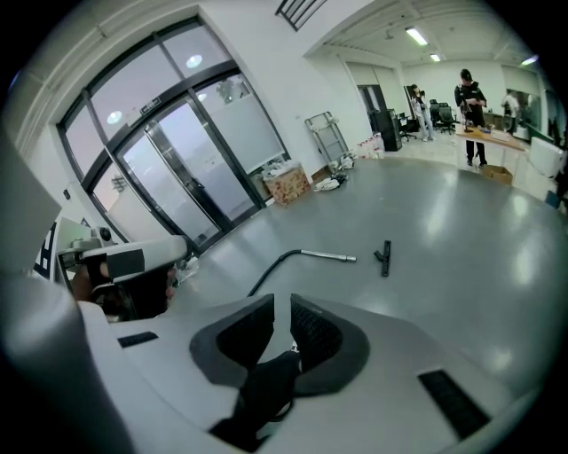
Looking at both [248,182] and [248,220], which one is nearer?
[248,182]

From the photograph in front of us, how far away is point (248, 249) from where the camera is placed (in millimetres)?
1725

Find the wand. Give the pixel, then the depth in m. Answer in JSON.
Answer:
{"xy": [329, 255], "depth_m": 1.061}

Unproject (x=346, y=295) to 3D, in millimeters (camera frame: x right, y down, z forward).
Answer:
(413, 437, 770)

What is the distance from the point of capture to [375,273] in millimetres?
773

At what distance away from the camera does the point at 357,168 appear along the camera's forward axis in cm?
212.4

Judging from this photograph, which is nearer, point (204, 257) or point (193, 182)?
point (193, 182)

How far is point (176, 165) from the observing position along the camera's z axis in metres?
1.696

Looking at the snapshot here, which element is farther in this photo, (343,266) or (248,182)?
(248,182)

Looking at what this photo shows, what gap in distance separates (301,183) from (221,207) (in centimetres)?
145.6

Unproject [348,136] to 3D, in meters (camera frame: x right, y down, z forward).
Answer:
(1.402, -1.967, 2.384)

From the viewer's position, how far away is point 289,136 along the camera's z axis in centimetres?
202.5

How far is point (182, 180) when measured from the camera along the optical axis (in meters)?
1.821

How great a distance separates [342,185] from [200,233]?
253.8 cm

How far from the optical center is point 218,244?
7.558 feet

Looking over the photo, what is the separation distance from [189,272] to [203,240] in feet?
2.077

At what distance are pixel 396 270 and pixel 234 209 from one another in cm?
239.3

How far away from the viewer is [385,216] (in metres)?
1.075
